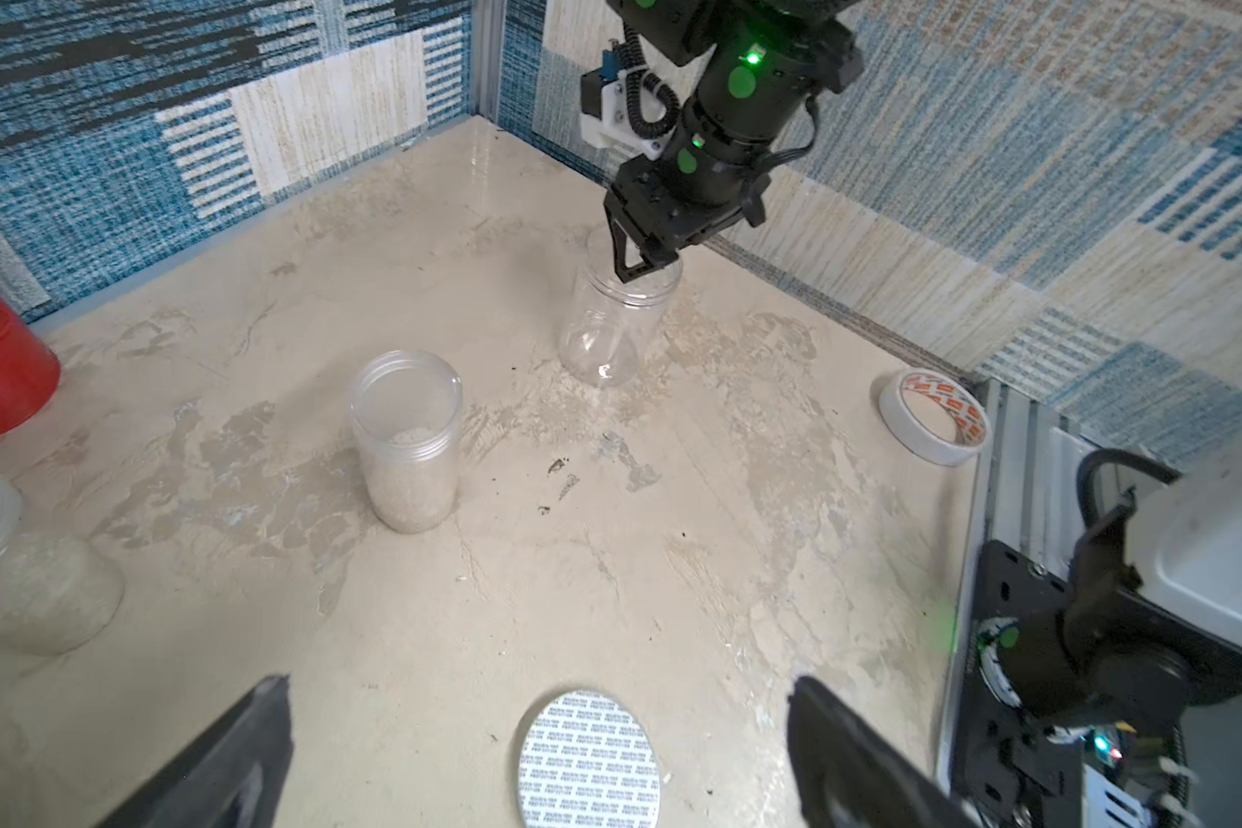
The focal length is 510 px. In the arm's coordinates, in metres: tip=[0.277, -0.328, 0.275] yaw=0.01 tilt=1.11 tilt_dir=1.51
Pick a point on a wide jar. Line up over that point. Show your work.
Wide jar: at (20, 583)
Going straight down, the gripper lands at: (491, 740)
Error right in the image ≈ -0.236 m
Error up in the image ≈ 0.055 m
Image right, in the arm's axes = (cos(yaw), sin(yaw)) = (cos(0.01), sin(0.01)) = (1.000, 0.010)
Image up, in the arm's axes = (-sin(yaw), cos(yaw)) = (-0.010, 1.000)
Move = error right · image right + error up · image up = -0.236 · (1.000, 0.010) + 0.055 · (-0.010, 1.000) = (-0.237, 0.053) m
Goal = tip + move = (0.277, -0.328) + (-0.237, 0.053) = (0.040, -0.275) m
Distance to move = √((-0.237)² + 0.053²) = 0.243 m
Lined up before the move (within 0.02 m)? 0.243 ≥ 0.02, so no
